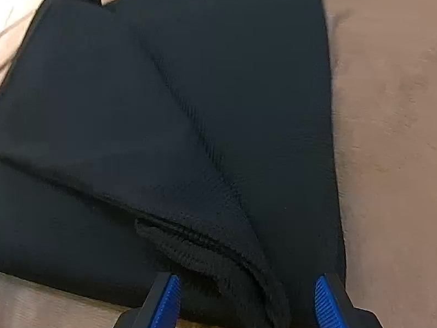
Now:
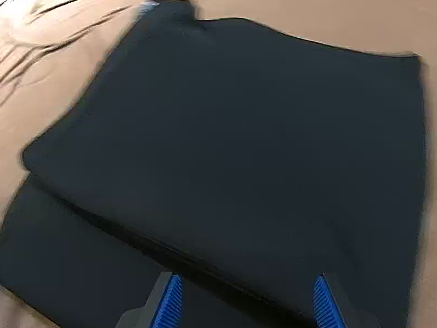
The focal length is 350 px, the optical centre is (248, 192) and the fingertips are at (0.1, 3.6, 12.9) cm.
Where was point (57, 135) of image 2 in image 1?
[0, 113]
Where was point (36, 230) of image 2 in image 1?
out of view
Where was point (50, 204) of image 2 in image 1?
[7, 171]
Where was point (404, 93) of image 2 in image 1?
out of view
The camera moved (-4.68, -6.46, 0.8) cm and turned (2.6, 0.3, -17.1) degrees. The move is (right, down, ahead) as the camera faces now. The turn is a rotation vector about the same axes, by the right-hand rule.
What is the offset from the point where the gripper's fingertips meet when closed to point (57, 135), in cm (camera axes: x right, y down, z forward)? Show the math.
Match in image 1: (0, 113)
Lens distortion: too large to triangulate
Depth ≈ 28.4 cm
Right of the camera ≈ -17.6 cm
Down from the camera ≈ -5.2 cm
From the fingertips = (right, down, depth) - fingertips = (-17.6, -5.2, 28.4) - (0.1, 3.6, 12.9) = (-17.7, -8.8, 15.5) cm
If I closed now, would that point be between the fingertips? no
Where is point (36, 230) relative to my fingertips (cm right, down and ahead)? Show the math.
Match in image 1: out of view, so can't triangulate
Depth ≈ 23.7 cm
Right of the camera ≈ -16.7 cm
Down from the camera ≈ 3.0 cm
From the fingertips = (right, down, depth) - fingertips = (-16.7, 3.0, 23.7) - (0.1, 3.6, 12.9) = (-16.8, -0.6, 10.8) cm
If I closed now, would that point be between the fingertips? no
